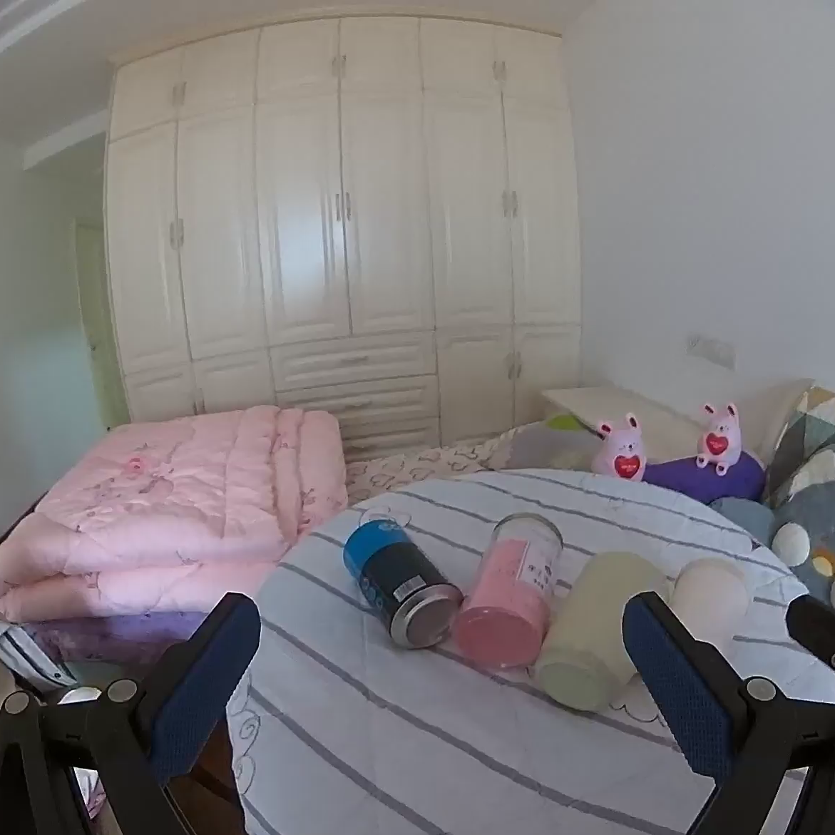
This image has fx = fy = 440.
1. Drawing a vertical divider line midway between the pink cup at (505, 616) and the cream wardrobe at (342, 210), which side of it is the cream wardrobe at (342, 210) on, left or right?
Left
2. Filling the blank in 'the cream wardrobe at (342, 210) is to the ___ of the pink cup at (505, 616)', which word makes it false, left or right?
Right
